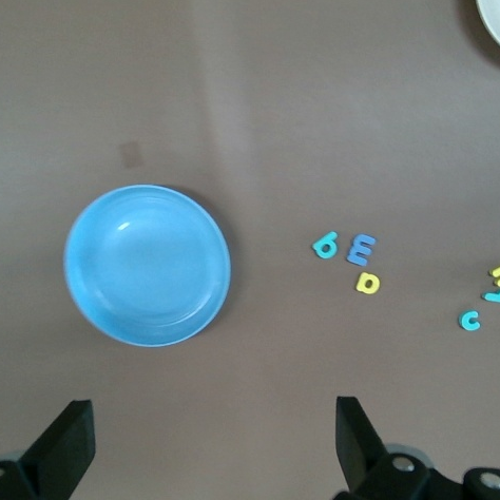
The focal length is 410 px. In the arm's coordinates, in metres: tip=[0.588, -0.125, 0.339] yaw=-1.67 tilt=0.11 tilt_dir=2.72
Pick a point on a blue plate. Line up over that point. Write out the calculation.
Blue plate: at (147, 257)
Going straight down, the gripper lands at: (244, 248)
Gap right in the picture: about -0.121 m
Gap up in the picture: about -0.010 m
Picture right, in the arm's axes = (cos(yaw), sin(yaw)) = (cos(-1.67), sin(-1.67)) = (-0.099, -0.995)
Picture up, in the arm's axes = (-sin(yaw), cos(yaw)) = (0.995, -0.099)
Move = gap right * picture right + gap up * picture up = -0.121 * (-0.099, -0.995) + (-0.010) * (0.995, -0.099) = (0.002, 0.121) m
New position = tip + move = (0.588, -0.125) + (0.002, 0.121) = (0.590, -0.004) m
Distance to move = sqrt(0.002^2 + 0.121^2) = 0.121 m
Lined up before the move (within 0.02 m)? 0.121 >= 0.02, so no
